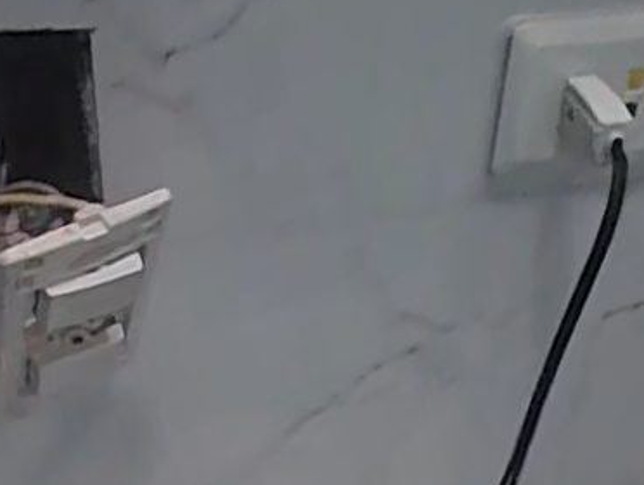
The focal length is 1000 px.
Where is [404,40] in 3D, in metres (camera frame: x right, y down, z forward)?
(0.033, -0.080, 0.392)

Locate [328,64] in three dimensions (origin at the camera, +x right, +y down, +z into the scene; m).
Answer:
(0.002, -0.070, 0.391)

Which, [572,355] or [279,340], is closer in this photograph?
[279,340]

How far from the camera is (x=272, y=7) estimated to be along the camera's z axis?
1.211 feet

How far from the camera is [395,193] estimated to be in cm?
41.7

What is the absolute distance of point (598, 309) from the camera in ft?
1.632

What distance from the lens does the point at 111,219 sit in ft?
1.101

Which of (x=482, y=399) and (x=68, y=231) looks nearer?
(x=68, y=231)

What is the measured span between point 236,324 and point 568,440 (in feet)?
0.753

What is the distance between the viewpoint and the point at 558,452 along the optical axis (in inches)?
22.44

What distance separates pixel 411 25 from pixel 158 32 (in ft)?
0.328

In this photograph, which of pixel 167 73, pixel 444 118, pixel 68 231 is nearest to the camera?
pixel 68 231

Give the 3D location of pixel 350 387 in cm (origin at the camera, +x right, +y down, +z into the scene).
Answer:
(1.4, 7.1, 49.5)

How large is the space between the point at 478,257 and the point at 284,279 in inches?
3.79

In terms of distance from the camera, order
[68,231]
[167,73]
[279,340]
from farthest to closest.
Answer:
[279,340] > [167,73] > [68,231]

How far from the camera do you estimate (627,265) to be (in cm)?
48.7

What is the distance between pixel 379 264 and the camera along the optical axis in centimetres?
44.1

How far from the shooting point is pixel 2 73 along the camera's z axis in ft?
1.169

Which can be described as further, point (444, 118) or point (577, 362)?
point (577, 362)

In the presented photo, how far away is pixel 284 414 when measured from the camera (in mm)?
491

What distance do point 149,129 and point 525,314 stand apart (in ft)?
0.714

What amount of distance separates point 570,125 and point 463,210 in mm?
59

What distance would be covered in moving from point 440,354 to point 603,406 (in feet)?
0.368
